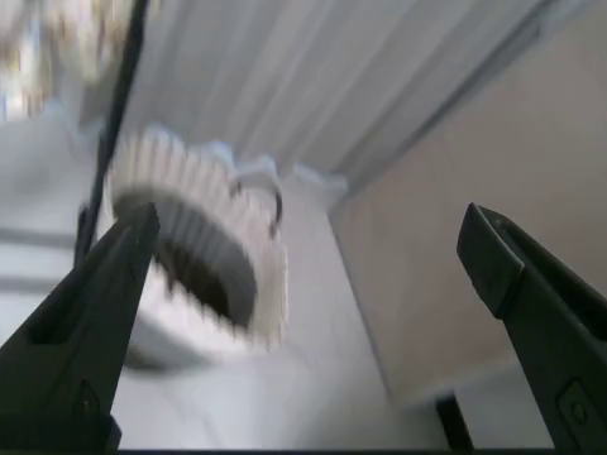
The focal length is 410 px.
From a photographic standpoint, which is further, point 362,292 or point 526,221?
point 362,292

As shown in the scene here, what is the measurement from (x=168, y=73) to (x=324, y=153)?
0.796 metres

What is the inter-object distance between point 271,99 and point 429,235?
0.774m

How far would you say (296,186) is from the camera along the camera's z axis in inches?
69.28

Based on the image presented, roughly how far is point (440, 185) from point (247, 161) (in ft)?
2.649

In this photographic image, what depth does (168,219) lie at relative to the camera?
1067 mm

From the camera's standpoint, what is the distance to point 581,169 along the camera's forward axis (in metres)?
1.156

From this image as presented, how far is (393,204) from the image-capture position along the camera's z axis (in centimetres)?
165.3

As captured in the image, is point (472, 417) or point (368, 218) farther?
point (368, 218)

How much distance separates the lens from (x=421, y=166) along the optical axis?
1576mm

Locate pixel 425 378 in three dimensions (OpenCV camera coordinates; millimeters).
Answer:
(431, 537, 1459)

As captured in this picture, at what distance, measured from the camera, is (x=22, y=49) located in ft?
1.856

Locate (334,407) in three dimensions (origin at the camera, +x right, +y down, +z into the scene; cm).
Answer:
(10.3, 60.6, 136.5)

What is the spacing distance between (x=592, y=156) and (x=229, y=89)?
1.133 m

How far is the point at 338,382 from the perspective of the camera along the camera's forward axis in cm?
142.4

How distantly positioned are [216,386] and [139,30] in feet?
3.083

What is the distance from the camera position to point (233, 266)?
1075 millimetres

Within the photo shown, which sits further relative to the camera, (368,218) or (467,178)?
(368,218)

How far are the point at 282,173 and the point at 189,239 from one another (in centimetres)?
83.0

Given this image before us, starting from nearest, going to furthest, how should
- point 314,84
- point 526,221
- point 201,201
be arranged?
point 201,201 < point 526,221 < point 314,84

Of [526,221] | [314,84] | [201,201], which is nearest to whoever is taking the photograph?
[201,201]

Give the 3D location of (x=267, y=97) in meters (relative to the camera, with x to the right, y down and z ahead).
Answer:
(-0.136, -0.483, 1.506)

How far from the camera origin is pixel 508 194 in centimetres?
130.2
